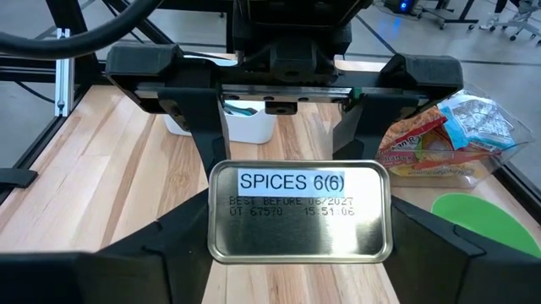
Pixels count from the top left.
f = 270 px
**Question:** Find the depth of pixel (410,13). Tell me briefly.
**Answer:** That's 170.5 inches.

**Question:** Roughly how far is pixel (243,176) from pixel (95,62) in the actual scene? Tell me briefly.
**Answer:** roughly 22.8 inches

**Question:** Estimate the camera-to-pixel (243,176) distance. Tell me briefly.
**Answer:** It's 3.5 inches away.

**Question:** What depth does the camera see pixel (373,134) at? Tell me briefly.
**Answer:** 5.6 inches from the camera.

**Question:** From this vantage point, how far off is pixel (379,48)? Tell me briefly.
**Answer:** 124.0 inches or so.

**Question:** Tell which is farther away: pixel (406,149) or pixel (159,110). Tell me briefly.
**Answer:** Pixel (406,149) is farther.

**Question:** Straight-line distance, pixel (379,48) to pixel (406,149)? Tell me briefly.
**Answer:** They're about 126.3 inches apart.

